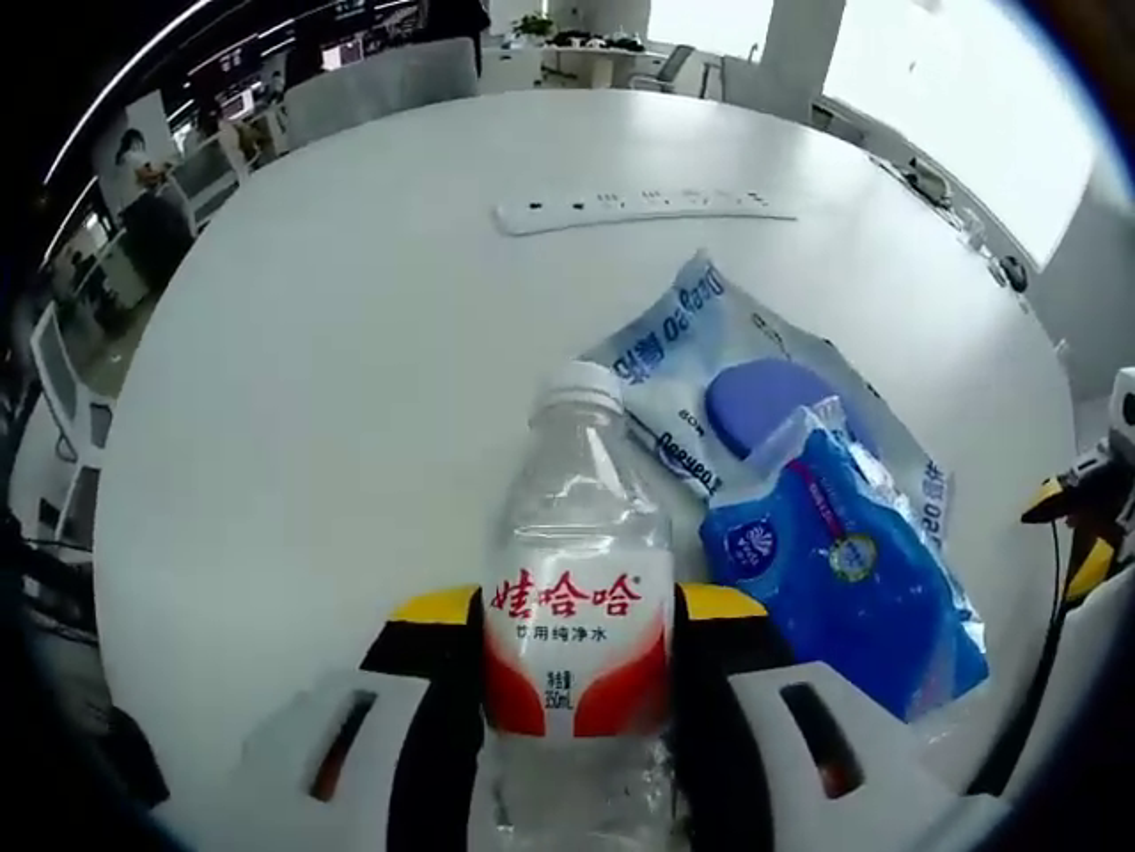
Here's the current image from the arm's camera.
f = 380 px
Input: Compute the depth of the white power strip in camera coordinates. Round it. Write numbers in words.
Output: twenty-five centimetres
